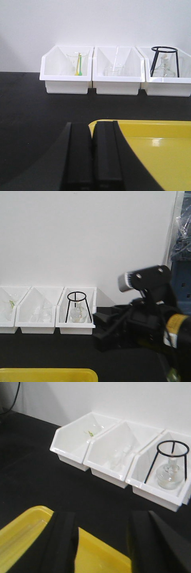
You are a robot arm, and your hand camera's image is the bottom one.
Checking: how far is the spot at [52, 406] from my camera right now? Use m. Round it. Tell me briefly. The spot at [52, 406] has a depth from the camera of 0.96 m.
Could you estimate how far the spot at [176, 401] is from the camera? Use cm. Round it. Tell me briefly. The camera is separated from the spot at [176, 401] by 58 cm.
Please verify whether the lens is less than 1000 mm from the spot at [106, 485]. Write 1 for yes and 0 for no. 1
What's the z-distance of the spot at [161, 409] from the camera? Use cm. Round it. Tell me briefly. The z-distance from the camera to the spot at [161, 409] is 62 cm.
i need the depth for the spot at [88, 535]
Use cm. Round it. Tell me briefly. The range from the camera to the spot at [88, 535] is 46 cm.
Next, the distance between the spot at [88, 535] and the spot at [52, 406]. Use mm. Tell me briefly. The distance separating the spot at [88, 535] and the spot at [52, 406] is roughly 699 mm.
